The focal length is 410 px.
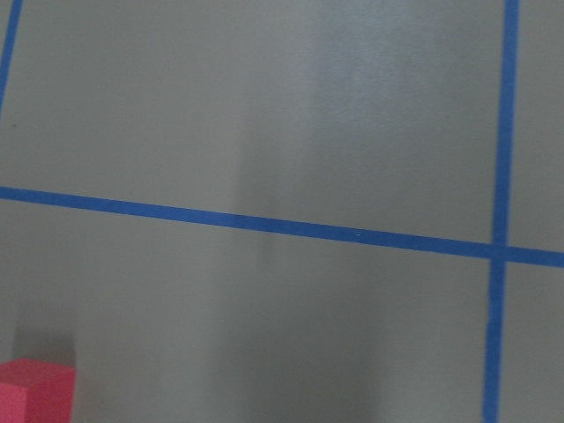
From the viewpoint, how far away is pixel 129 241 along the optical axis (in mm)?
324

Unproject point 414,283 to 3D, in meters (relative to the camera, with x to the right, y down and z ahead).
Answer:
(0.095, 0.053, 0.292)

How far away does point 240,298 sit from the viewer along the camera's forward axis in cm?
30.8

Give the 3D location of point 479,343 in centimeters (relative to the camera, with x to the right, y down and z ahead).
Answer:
(13.7, 9.3, 28.2)

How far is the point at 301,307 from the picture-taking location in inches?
11.85

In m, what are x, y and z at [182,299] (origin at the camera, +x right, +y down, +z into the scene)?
(-0.077, 0.069, 0.314)

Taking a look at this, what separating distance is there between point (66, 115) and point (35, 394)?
0.216m

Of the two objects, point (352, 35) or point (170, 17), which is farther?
point (170, 17)

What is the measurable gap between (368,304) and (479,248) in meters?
0.088

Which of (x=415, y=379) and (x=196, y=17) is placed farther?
(x=196, y=17)

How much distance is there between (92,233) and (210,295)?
111 mm

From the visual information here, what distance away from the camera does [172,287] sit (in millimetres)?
316

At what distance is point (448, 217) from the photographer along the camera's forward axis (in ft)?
0.959

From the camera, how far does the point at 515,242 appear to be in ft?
0.934

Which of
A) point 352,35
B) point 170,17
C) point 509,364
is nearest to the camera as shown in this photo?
point 509,364

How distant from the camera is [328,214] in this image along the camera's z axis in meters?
0.305

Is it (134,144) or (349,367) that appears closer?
(349,367)

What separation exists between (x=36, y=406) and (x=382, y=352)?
0.242 m

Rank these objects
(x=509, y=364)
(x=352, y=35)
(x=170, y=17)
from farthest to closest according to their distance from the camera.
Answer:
(x=170, y=17) > (x=352, y=35) > (x=509, y=364)

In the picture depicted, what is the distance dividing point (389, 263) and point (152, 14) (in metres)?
0.279

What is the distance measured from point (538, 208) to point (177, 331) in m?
0.278

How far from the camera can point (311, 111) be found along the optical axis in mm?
314

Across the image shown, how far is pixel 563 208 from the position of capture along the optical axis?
0.926ft
